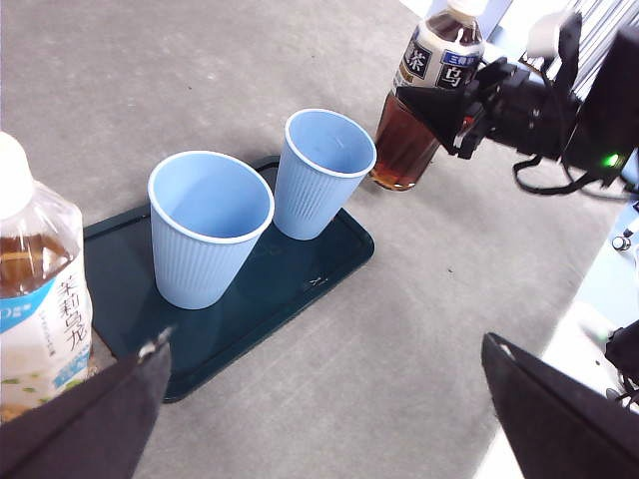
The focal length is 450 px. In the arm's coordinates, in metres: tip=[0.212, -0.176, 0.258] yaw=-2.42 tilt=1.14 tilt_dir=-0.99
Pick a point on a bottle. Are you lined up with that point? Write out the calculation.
Bottle: at (401, 142)
Going straight down, the gripper lands: below the image
Gap right in the image ≈ 0.124 m
Gap up in the image ≈ 0.339 m
Image right, in the arm's axes = (cos(yaw), sin(yaw)) = (cos(-2.42), sin(-2.42)) = (-0.751, -0.661)
Image up, in the arm's axes = (-sin(yaw), cos(yaw)) = (0.661, -0.751)
Move = gap right × image right + gap up × image up = 0.124 × (-0.751, -0.661) + 0.339 × (0.661, -0.751) = (0.131, -0.337) m
Goal = tip + move = (0.212, -0.176) + (0.131, -0.337) = (0.343, -0.513) m
Distance to move = √(0.131² + (-0.337)²) = 0.362 m
Lined up (within 0.02 m)? 0.362 ≥ 0.02, so no
